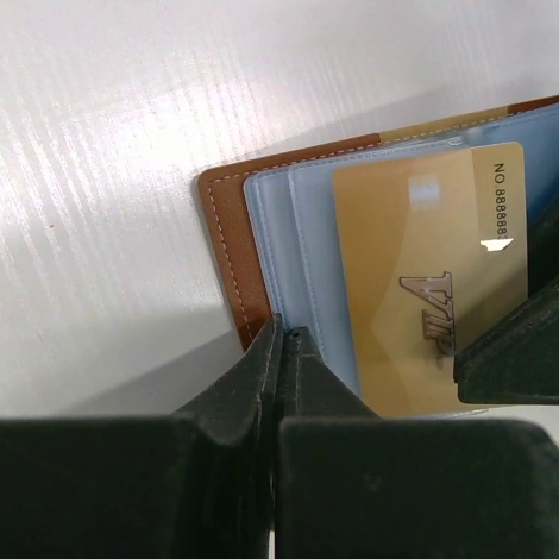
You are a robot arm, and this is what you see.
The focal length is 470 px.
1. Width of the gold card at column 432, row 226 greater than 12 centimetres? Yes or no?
No.
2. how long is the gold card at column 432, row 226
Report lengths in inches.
About 3 inches.
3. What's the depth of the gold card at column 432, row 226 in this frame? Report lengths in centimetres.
About 13 centimetres.
